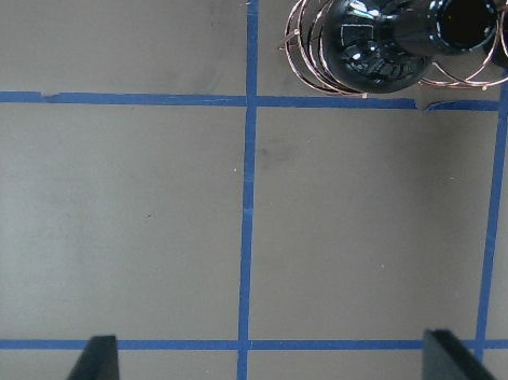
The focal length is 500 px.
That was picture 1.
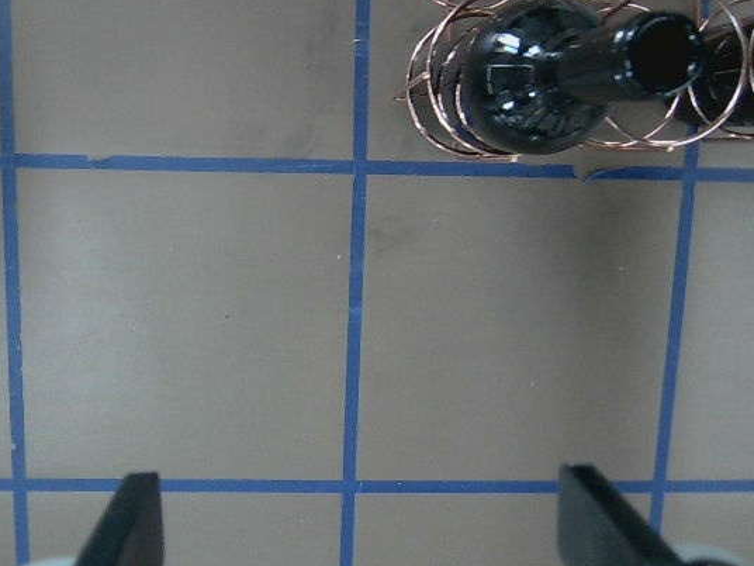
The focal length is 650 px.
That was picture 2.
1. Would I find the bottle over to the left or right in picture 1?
right
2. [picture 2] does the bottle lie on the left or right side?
right
